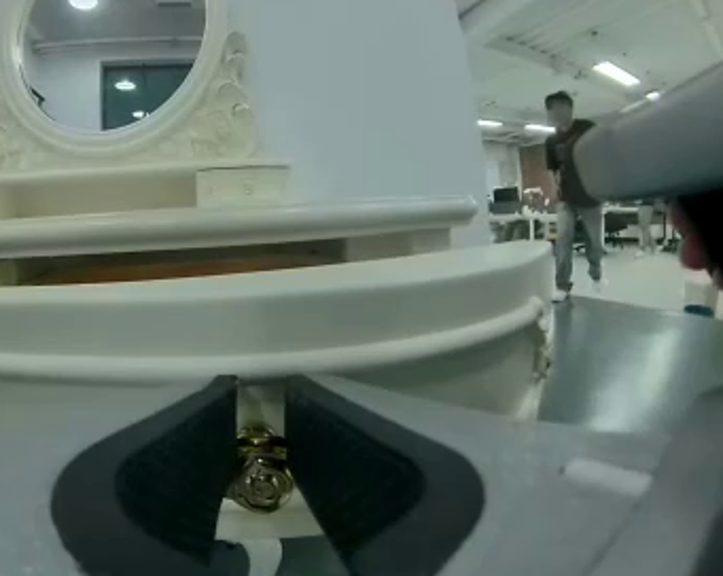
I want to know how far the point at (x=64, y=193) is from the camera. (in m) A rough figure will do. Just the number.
0.38
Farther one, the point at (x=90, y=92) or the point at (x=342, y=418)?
point at (x=90, y=92)
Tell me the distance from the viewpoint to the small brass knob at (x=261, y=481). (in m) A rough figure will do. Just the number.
0.11
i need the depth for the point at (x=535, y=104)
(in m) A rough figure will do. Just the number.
5.30
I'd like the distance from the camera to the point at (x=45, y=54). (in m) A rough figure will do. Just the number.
0.35
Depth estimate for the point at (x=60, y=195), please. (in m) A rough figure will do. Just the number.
0.38
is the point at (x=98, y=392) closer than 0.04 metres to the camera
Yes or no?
No
